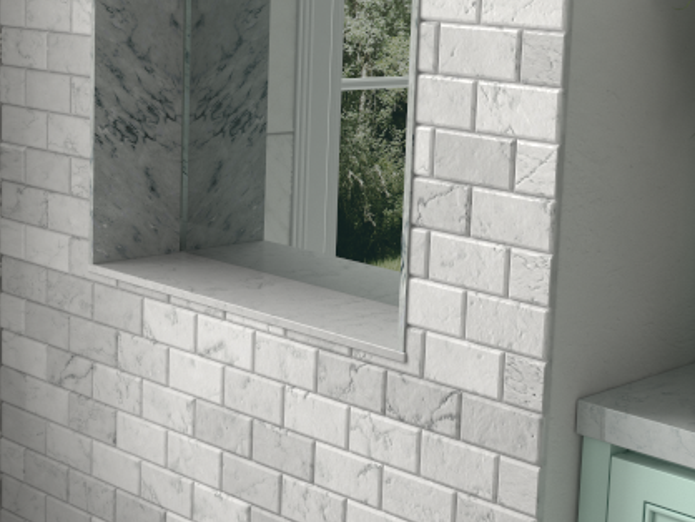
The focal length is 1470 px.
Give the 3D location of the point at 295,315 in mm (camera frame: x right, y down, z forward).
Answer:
(-75, 78, 2143)

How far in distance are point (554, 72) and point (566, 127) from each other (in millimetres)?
68

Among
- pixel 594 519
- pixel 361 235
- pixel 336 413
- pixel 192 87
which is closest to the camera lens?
pixel 594 519

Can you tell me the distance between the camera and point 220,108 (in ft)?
8.05

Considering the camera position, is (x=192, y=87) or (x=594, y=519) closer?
(x=594, y=519)

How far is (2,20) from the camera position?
255 centimetres

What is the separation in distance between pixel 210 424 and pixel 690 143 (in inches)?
33.3

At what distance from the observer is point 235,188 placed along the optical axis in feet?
8.04

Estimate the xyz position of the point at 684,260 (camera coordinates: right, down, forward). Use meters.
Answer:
(0.46, 0.00, 1.98)

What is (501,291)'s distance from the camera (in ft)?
6.00

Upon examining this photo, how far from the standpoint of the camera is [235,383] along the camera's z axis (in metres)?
2.22

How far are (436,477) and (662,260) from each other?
416mm

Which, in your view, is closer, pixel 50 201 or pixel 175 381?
pixel 175 381

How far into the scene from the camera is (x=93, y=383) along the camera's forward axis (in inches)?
97.6

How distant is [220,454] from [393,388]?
399 millimetres

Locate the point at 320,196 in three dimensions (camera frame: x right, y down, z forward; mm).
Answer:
(-42, -100, 2308)

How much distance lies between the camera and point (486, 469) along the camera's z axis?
188 centimetres

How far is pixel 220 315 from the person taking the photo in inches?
87.6

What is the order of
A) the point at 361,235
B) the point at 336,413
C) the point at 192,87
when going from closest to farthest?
the point at 336,413
the point at 361,235
the point at 192,87

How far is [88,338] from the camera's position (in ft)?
8.12

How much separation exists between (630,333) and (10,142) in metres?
1.20

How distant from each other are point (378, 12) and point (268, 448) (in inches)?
26.0

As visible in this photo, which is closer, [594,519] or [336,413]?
[594,519]
